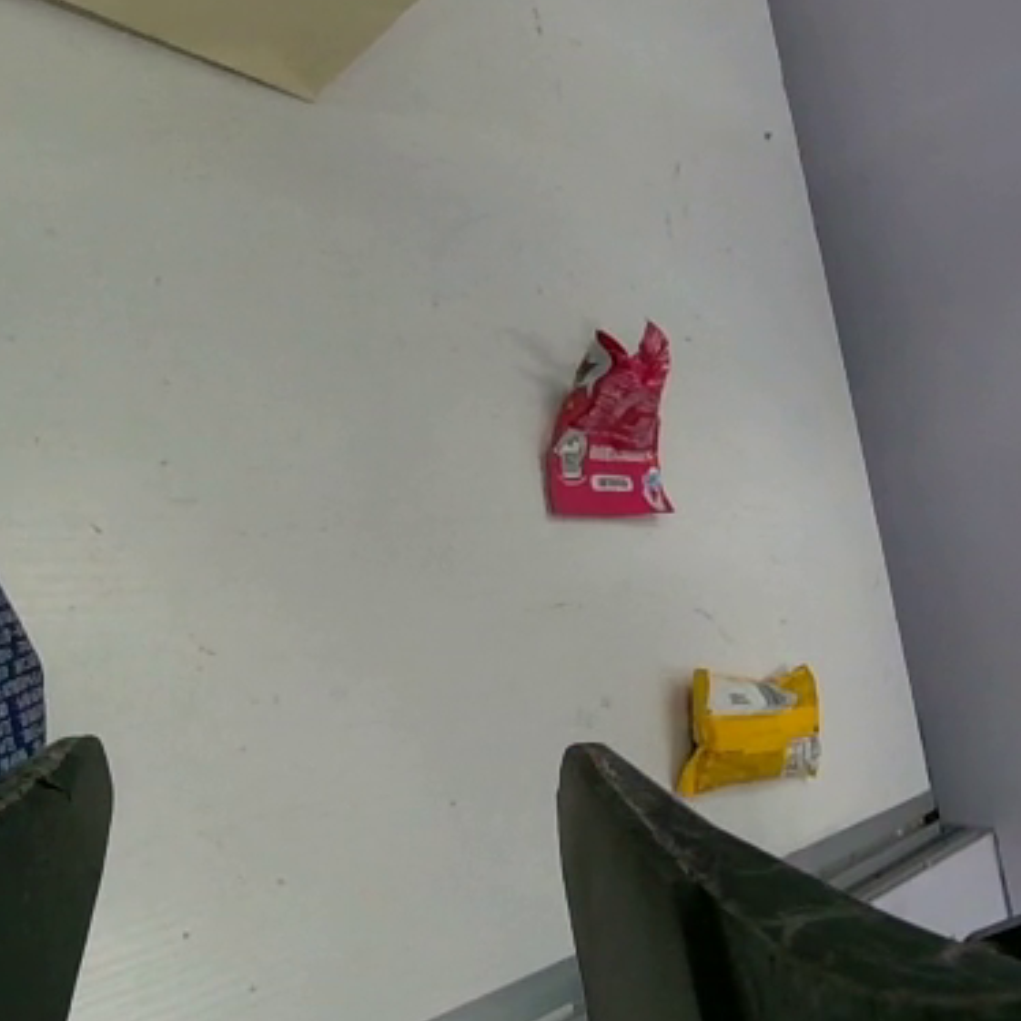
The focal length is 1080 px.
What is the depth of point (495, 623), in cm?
47.4
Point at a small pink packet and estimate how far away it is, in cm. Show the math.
Location: (601, 462)
Edge pixels: (608, 334), (608, 514)
Apparent size = 514 - 334 = 180 px
True size ≈ 8.8 cm
Distance = focal length * true size / apparent size = 1080 * 8.8 / 180 = 52.8 cm
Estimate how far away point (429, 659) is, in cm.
44.7
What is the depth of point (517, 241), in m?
0.523
